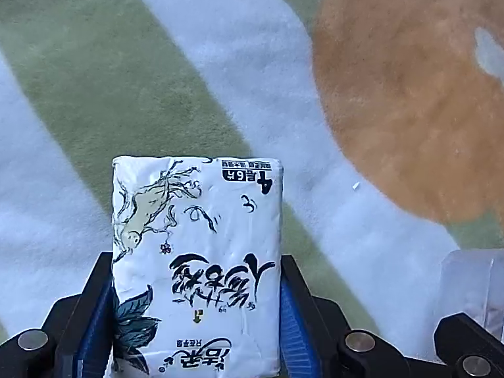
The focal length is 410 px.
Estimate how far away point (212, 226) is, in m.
0.100
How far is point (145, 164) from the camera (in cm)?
10.2
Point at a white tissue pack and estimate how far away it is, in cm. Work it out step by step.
Position in the image: (195, 224)
Endpoints: (113, 269), (279, 270)
Size in pixels = sqrt((279 - 113)^2 + (270 - 269)^2) = 166 px
True size ≈ 4.2 cm
Distance = focal length * true size / size in pixels = 410 * 4.2 / 166 = 10.4 cm
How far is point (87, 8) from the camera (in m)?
0.180
